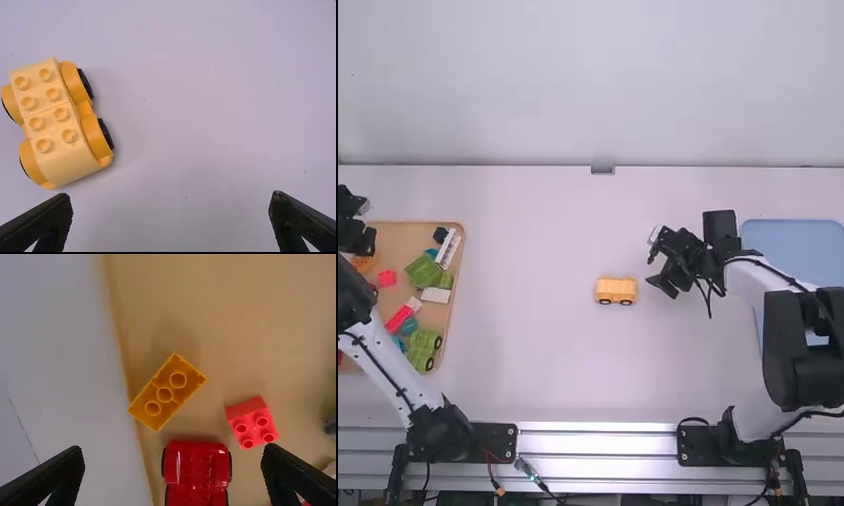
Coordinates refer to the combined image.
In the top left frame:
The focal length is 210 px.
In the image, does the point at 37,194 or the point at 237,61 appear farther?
the point at 237,61

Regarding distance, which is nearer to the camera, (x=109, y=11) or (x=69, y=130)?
(x=69, y=130)

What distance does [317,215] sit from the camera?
69 millimetres

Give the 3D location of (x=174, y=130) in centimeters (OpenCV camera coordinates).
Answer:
(0.6, 0.1, 18.6)

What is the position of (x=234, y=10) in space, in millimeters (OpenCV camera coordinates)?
(76, -135, 234)

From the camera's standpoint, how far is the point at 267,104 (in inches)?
8.05

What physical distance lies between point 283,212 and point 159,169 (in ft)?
0.350

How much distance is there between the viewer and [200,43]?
216mm

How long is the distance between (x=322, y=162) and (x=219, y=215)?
114 mm

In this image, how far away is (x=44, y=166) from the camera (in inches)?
5.11

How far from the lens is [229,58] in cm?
21.5

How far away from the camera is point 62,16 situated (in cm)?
20.6

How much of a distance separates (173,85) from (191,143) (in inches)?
2.30

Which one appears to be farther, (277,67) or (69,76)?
(277,67)

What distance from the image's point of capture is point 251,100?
0.668 feet

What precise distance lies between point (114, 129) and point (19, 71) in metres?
0.079

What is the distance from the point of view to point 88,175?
0.548 feet
